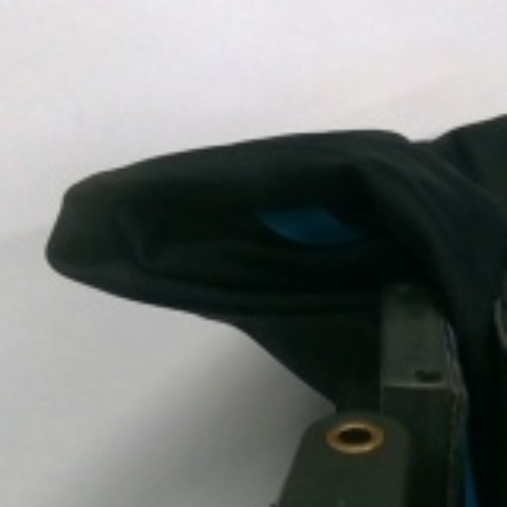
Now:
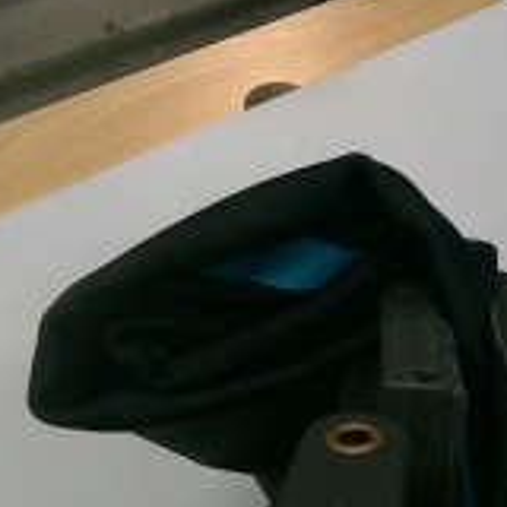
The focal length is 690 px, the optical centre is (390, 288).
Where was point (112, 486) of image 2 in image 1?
[98, 335]
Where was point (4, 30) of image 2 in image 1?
out of view
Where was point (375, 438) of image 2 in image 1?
on the gripper
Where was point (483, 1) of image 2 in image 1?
out of view
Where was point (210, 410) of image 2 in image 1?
moved
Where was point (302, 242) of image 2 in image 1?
moved
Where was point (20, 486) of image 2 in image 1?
out of view
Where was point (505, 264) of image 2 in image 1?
out of view
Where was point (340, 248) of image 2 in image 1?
moved
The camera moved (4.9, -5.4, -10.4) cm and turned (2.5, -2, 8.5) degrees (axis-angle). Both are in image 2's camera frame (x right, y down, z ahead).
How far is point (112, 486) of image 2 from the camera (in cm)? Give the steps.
Match in image 1: (98, 335)
Lens distortion: small
With the camera's turn undone = (98, 335) rotated by (-2.5, 2, -8.5) degrees = (137, 405)
Disparity in y = 405 − 486 = -81 px
Pixels from centre = 405 − 288 = 117 px
Depth = (focal length × move down − pixels from centre × move ahead) ÷ disparity = (690 × (-5.4) − 117 × (-10.4)) ÷ (-81) = (-3726 − (-1216.8)) ÷ (-81) = -2509.2 ÷ (-81) = 31.0 cm
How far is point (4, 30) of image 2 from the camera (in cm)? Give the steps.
Match in image 1: out of view, so can't triangulate
Depth ≈ 142.4 cm
